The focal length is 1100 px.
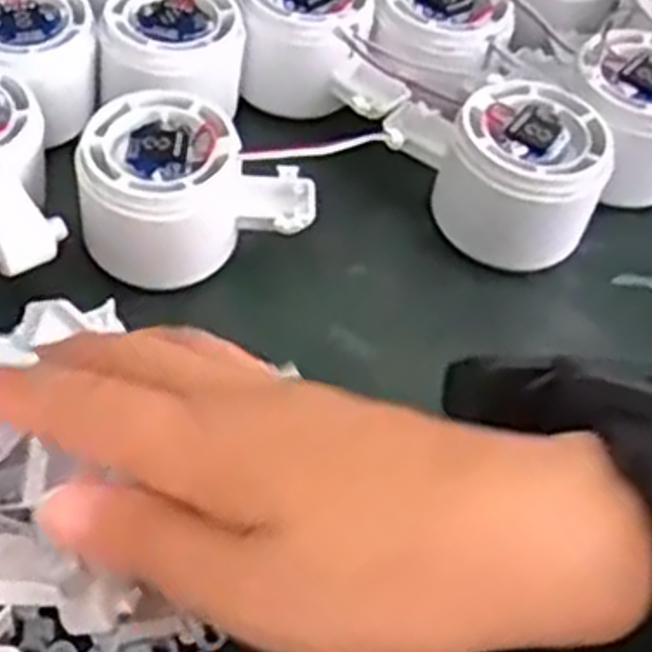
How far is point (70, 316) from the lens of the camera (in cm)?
35.8

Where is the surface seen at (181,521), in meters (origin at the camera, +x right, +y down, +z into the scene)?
(-0.036, 0.047, 0.273)

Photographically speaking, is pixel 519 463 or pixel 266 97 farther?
pixel 266 97

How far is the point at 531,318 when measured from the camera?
42.7 cm

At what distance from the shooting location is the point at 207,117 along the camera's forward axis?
0.391 metres

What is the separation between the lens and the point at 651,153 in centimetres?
44.2

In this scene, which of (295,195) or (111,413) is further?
(295,195)

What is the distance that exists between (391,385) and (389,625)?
0.145 m

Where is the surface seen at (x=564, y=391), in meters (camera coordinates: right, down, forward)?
(0.065, 0.017, 0.320)

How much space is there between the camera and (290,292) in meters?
0.415

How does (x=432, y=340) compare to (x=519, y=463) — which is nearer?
(x=519, y=463)

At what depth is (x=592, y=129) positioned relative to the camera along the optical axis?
422 millimetres

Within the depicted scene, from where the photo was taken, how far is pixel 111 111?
1.271 feet

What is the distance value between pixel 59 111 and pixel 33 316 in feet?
0.308

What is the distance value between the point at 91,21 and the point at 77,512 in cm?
22.2

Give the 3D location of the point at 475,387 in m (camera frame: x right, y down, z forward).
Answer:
(0.043, 0.017, 0.336)

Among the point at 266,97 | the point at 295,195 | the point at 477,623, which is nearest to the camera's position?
the point at 477,623

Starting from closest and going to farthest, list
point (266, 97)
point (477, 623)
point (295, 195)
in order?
point (477, 623) < point (295, 195) < point (266, 97)

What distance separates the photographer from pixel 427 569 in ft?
0.883

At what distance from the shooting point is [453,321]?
0.424 m

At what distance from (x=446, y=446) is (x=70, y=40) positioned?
0.226m

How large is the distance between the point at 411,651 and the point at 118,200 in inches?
6.98

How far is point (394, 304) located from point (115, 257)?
10.7cm
